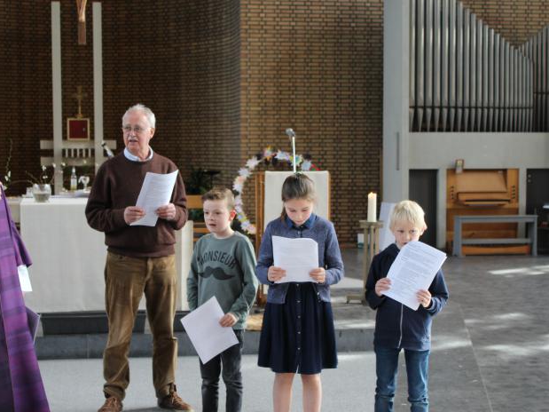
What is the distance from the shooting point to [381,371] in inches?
163

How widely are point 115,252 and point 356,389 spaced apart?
1.74 metres

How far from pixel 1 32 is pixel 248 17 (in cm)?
485

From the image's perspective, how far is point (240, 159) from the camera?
14.1 meters

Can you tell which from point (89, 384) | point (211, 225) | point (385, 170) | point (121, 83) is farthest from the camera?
point (121, 83)

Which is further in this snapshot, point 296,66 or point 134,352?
point 296,66

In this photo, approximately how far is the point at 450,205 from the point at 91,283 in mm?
8234

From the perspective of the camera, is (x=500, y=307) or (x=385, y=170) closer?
(x=500, y=307)

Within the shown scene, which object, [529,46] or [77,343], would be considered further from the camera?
[529,46]

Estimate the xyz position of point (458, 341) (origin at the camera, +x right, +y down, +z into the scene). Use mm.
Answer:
(1311, 962, 6734)

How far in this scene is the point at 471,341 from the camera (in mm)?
7174

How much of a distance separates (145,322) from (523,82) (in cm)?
887

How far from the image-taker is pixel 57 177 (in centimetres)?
1366

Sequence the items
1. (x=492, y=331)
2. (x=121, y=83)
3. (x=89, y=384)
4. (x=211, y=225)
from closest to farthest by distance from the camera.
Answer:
(x=211, y=225), (x=89, y=384), (x=492, y=331), (x=121, y=83)

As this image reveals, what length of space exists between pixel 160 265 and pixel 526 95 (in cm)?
1020

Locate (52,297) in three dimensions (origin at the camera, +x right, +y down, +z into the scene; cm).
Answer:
(-156, 64, 658)

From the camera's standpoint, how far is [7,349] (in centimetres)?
416

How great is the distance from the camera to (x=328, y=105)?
47.2 ft

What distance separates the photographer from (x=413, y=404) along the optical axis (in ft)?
13.6

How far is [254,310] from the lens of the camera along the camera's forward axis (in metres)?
7.79

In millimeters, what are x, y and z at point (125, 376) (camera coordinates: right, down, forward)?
(-820, 940, 5148)

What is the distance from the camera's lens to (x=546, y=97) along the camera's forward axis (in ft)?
46.7

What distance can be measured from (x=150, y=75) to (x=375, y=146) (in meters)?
4.52
